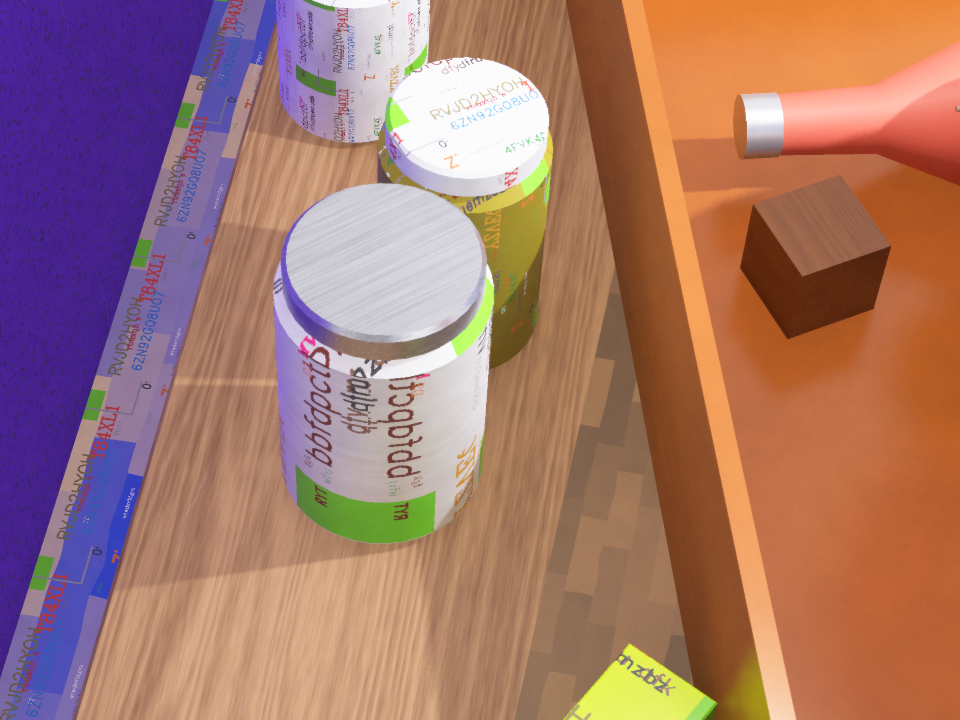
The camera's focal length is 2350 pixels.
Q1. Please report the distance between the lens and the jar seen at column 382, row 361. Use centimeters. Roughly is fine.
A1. 89

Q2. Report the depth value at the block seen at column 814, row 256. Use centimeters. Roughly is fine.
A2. 103

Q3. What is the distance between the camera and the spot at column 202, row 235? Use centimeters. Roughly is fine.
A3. 194

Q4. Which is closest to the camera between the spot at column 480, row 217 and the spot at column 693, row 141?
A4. spot at column 480, row 217

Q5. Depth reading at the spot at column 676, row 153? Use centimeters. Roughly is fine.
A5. 113

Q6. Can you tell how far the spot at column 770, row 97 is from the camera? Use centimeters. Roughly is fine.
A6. 108

